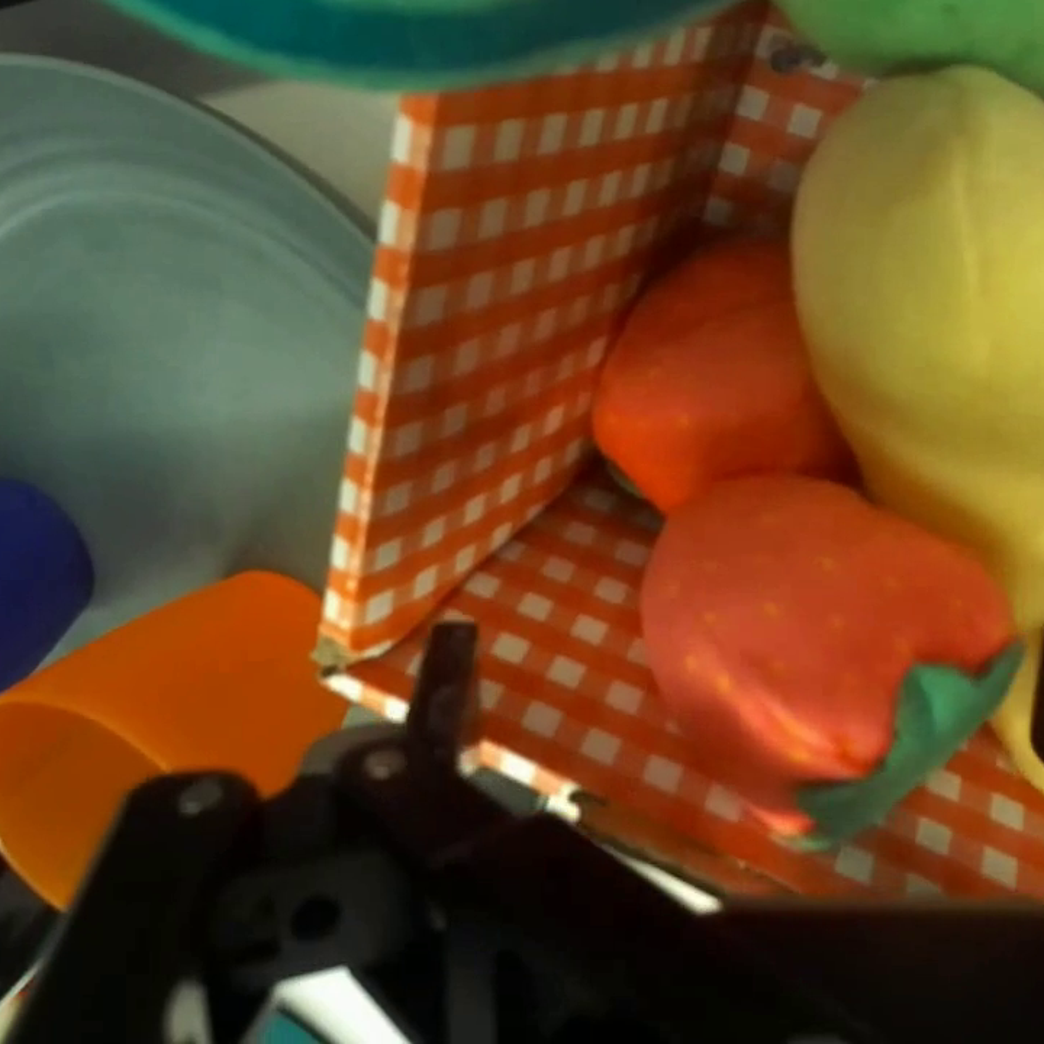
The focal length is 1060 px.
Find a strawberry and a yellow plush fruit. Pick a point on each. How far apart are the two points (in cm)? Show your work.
Strawberry: at (811, 638), depth ≈ 14.0 cm
Yellow plush fruit: at (1008, 319), depth ≈ 12.6 cm
Offset in the image plane ≈ 4.4 cm
Depth offset = 14.0 − 12.6 = 1.4 cm
Distance = √(offset in the image plane² + depth offset²) = √(4.4² + 1.4²) = 4.6 cm
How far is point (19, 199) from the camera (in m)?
0.27
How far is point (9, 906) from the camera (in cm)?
36.4
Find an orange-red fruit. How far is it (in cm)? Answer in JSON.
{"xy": [711, 377], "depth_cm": 17.1}
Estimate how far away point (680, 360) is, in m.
0.17
